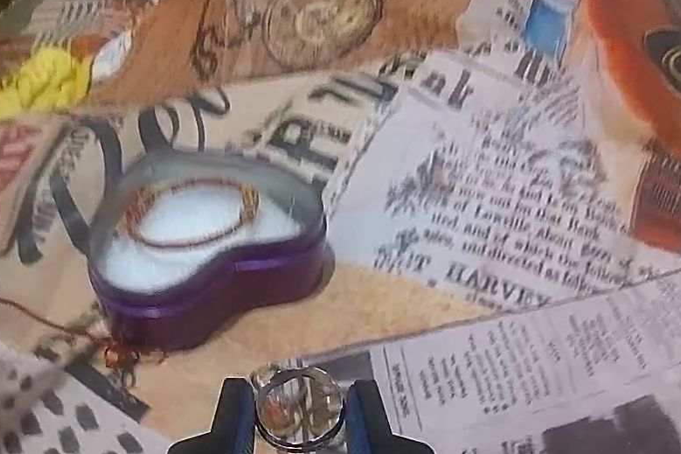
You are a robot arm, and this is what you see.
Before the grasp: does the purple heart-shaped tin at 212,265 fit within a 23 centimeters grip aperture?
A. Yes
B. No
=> A
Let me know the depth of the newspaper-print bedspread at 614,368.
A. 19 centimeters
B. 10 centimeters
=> A
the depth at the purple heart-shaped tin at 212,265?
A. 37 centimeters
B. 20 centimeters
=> B
